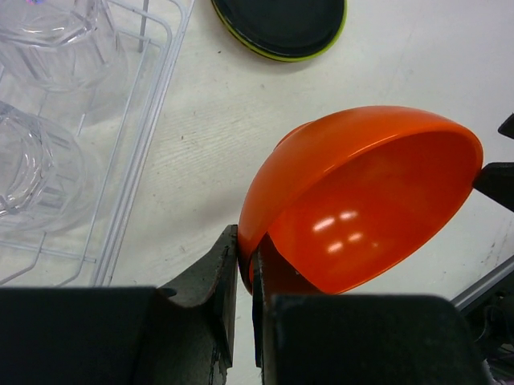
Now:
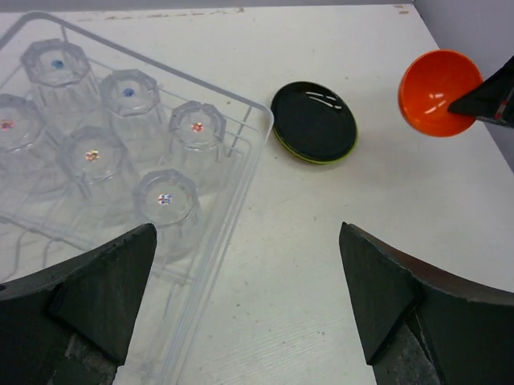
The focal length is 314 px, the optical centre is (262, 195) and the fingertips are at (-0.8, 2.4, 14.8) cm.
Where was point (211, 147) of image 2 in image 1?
[72, 37]
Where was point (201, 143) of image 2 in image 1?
[44, 30]
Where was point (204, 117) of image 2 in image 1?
out of view
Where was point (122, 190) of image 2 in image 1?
out of view
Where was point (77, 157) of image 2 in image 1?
out of view
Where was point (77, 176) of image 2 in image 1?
out of view
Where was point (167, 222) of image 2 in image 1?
out of view
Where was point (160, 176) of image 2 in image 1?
out of view
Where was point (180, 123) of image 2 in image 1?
out of view
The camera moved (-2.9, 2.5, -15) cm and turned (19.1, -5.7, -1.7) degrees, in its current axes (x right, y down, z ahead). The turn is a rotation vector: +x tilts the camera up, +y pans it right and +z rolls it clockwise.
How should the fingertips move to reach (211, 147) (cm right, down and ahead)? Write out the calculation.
In image 1: (72, 37)
Lens distortion: small
Without the rotation = (72, 37) rotated by (-19.1, 5.7, 1.7) degrees = (131, 153)
Shift in x = 131 - 211 = -80 px
Pixels from centre = 131 - 262 = -131 px
Depth = (focal length * move right - pixels from centre * move ahead) / shift = (314 * (-2.9) - (-131) * (-15)) / (-80) = (-910.6 - 1965) / (-80) = -2875.6 / (-80) = 35.9 cm
Right of the camera = (x - centre x) * depth / focal length = (211 - 262) * 35.9 / 314 = -5.8 cm
Down from the camera = (y - centre y) * depth / focal length = (147 - 195) * 35.9 / 314 = -5.5 cm
From the fingertips = (right, down, depth) - fingertips = (-5.8, -5.5, 35.9) - (-0.8, 2.4, 14.8) = (-5.0, -7.9, 21.1) cm
Would the fingertips close on that exact spot? no
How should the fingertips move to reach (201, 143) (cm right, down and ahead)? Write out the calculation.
In image 1: (44, 30)
Lens distortion: small
Without the rotation = (44, 30) rotated by (-19.1, 5.7, 1.7) degrees = (109, 148)
Shift in x = 109 - 201 = -92 px
Pixels from centre = 109 - 262 = -153 px
Depth = (focal length * move right - pixels from centre * move ahead) / shift = (314 * (-2.9) - (-153) * (-15)) / (-92) = (-910.6 - 2295) / (-92) = -3205.6 / (-92) = 34.8 cm
Right of the camera = (x - centre x) * depth / focal length = (201 - 262) * 34.8 / 314 = -6.8 cm
Down from the camera = (y - centre y) * depth / focal length = (143 - 195) * 34.8 / 314 = -5.8 cm
From the fingertips = (right, down, depth) - fingertips = (-6.8, -5.8, 34.8) - (-0.8, 2.4, 14.8) = (-6.0, -8.2, 20.0) cm
Would the fingertips close on that exact spot? no
